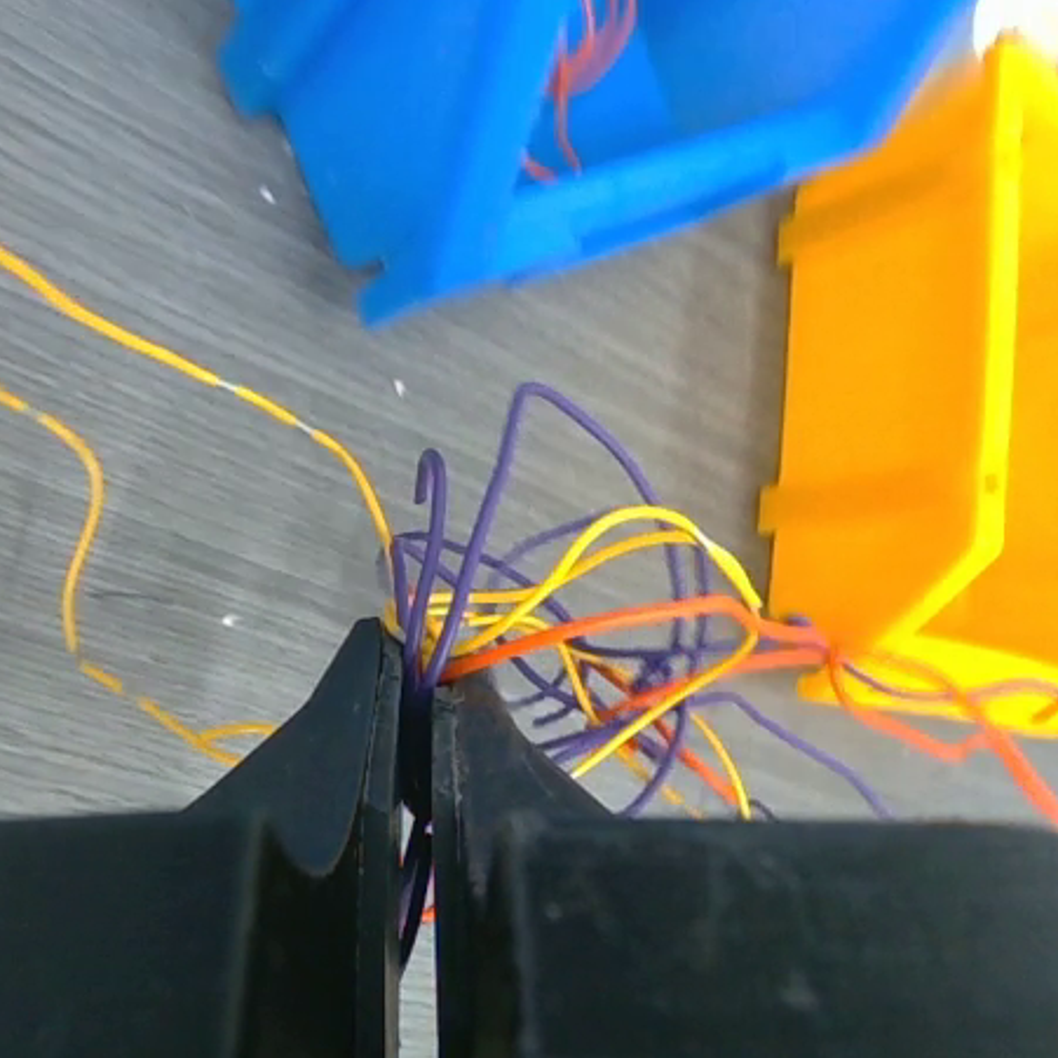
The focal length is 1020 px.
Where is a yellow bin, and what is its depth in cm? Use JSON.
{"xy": [991, 507], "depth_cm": 24.8}
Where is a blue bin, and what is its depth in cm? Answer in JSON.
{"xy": [768, 71], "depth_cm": 27.6}
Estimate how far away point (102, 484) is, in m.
0.219
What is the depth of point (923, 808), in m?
0.345
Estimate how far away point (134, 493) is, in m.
0.222
